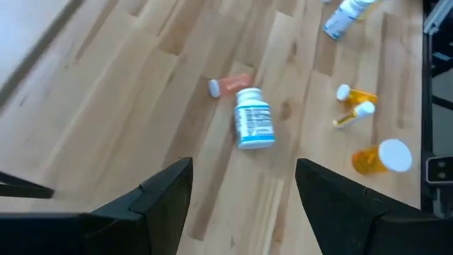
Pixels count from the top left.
| tool tip to the white-capped medicine bottle located at column 252, row 110 (meters) | 0.22 |
| tool tip to the small white-capped bottle located at column 364, row 110 (meters) | 0.28 |
| tool tip to the white cap located at column 395, row 156 (meters) | 0.29 |
